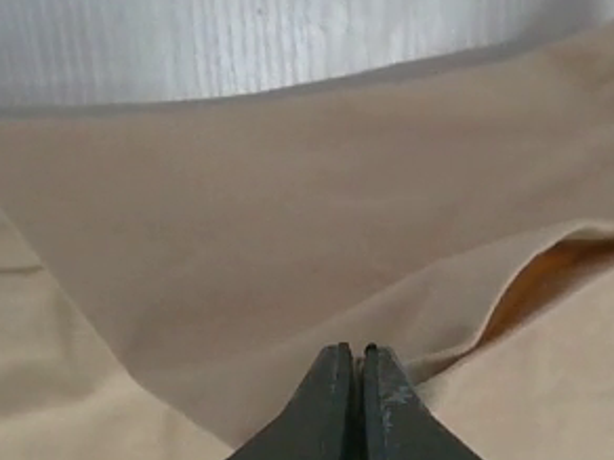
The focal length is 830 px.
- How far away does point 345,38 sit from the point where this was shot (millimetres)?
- Approximately 234 millimetres.
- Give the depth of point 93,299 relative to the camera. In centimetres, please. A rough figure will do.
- About 22 centimetres from the camera.
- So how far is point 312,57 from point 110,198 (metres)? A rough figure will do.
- Roughly 0.07 metres in a straight line.
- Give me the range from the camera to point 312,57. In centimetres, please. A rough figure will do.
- Maybe 23 centimetres.
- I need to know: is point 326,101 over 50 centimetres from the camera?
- No
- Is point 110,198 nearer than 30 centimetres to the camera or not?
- Yes
